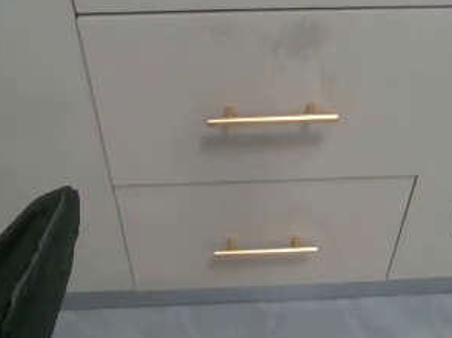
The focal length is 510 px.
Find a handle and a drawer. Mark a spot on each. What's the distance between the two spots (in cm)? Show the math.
Handle: pixel (311, 117), depth ≈ 59.0 cm
Drawer: pixel (339, 212), depth ≈ 73.0 cm
Difference across the image ≈ 12.6 cm
Depth difference = 73.0 - 59.0 = 14.0 cm
Distance = √(difference across the image² + depth difference²) = √(12.6² + 14.0²) = 18.8 cm
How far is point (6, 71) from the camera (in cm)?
53.2
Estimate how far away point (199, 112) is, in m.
0.596
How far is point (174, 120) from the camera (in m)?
0.601
